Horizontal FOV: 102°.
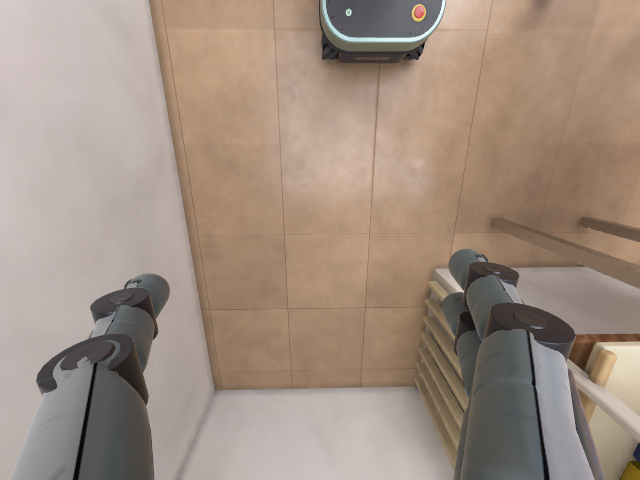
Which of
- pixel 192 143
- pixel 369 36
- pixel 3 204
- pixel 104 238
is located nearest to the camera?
pixel 3 204

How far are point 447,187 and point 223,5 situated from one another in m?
1.269

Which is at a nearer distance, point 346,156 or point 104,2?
point 104,2

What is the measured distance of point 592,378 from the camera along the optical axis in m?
0.727

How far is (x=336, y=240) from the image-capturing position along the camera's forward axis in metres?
1.393

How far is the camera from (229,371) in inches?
65.06

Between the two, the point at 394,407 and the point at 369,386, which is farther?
the point at 369,386

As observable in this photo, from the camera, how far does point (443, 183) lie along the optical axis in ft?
4.297

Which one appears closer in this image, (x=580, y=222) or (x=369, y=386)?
(x=580, y=222)

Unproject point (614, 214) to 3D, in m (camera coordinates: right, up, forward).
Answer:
(1.549, 0.134, 1.378)

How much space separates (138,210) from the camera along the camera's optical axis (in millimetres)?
985

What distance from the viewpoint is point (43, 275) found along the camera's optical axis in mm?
639

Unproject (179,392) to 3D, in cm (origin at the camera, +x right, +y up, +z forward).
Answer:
(-68.0, -73.8, 126.7)

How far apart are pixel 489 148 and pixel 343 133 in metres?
0.710

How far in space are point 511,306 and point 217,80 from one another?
4.558 ft

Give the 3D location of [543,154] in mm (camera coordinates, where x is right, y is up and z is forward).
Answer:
(1088, 416, 1275)

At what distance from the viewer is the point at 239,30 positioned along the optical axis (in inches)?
43.10

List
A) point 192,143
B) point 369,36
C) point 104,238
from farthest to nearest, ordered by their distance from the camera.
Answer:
1. point 192,143
2. point 369,36
3. point 104,238

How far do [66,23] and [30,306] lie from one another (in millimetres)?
743

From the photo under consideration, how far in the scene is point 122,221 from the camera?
35.53 inches

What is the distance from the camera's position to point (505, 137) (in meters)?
1.247

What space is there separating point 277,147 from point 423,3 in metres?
0.747

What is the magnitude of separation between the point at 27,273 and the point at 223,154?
83.3cm
